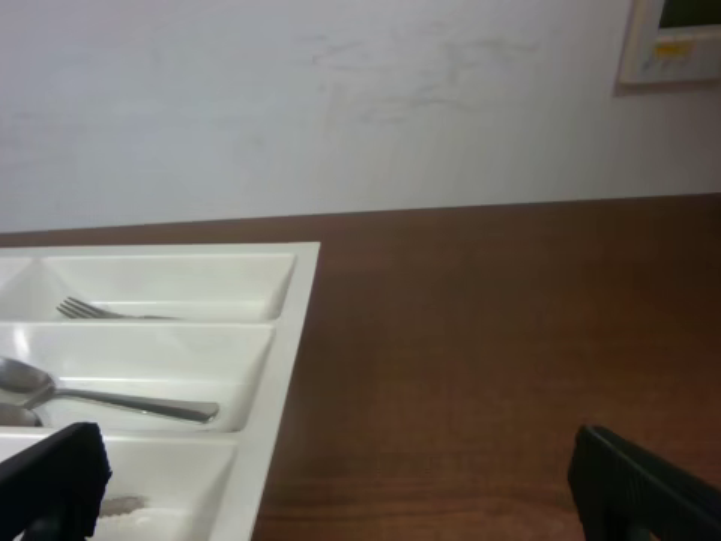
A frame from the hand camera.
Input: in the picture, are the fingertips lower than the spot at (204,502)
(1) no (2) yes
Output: 1
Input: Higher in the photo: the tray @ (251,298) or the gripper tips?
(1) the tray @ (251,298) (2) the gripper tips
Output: 1
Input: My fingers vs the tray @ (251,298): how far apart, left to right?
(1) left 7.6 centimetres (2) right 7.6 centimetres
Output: 1
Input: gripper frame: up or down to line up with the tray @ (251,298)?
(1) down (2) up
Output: 1
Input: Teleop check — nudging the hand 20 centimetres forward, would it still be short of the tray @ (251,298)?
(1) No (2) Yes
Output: 2
